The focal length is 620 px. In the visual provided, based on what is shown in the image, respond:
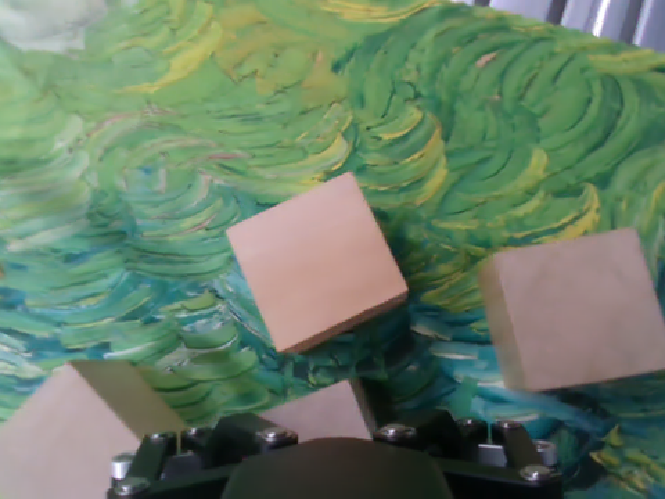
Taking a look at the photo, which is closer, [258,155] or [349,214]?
[349,214]

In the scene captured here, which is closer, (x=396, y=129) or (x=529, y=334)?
(x=529, y=334)

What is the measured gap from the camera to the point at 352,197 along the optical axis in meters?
0.264

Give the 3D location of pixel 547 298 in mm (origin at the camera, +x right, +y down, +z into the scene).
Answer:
(86, 20, 249)

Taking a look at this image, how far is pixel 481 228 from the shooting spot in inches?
12.33

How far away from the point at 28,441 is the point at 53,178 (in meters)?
0.144

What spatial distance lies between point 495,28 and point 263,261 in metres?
0.184

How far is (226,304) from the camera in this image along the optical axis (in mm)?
320

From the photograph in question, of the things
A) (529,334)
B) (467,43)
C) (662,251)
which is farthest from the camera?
(467,43)

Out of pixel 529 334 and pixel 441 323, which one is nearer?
pixel 529 334

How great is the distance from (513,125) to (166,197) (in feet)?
0.610

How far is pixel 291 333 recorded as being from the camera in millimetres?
257

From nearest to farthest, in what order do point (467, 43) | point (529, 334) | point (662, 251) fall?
point (529, 334), point (662, 251), point (467, 43)

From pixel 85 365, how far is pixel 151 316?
5.2 centimetres

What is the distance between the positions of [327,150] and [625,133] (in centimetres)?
15.3

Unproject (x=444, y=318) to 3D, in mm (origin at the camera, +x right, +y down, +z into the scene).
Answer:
(55, 34, 308)

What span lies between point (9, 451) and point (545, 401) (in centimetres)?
23.6

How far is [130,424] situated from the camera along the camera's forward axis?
0.850 ft

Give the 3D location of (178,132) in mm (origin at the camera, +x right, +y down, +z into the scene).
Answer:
(-83, -63, 339)

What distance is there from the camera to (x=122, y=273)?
1.068ft

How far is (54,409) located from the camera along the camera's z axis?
25.9cm

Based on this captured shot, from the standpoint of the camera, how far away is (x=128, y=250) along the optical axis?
32.8 centimetres

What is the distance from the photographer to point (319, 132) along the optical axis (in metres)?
0.333
